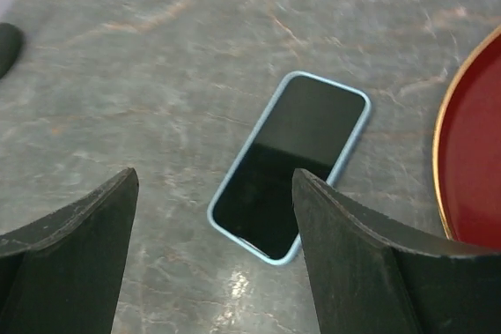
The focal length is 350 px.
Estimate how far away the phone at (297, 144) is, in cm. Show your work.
Real span ≈ 15.1 cm
Edges: (243, 247), (332, 81)
Span in pixels = sqrt((332 - 243)^2 + (247 - 81)^2) = 188 px
Distance = focal length * real span / span in pixels = 350 * 15.1 / 188 = 28.1 cm
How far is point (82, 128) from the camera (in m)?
0.384
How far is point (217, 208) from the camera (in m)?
0.277
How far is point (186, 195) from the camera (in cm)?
30.4
